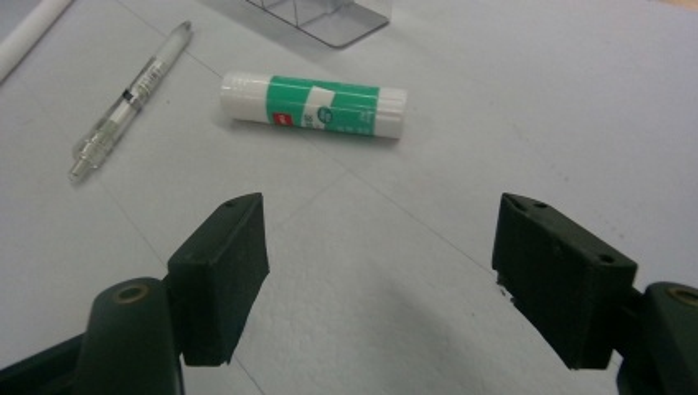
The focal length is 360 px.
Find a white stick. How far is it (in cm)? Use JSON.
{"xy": [35, 25], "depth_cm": 25.5}
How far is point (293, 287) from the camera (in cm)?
14.5
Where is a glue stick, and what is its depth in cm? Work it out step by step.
Location: (339, 107)
Endpoints: (222, 94), (403, 114)
Span in pixels = sqrt((403 - 222)**2 + (114 - 94)**2) = 182 px
Actual span ~ 9.5 cm
Depth = focal length * actual span / span in pixels = 360 * 9.5 / 182 = 18.8 cm
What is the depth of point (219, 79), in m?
0.227
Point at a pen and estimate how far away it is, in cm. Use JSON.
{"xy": [93, 148], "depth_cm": 18.2}
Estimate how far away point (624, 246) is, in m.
0.157
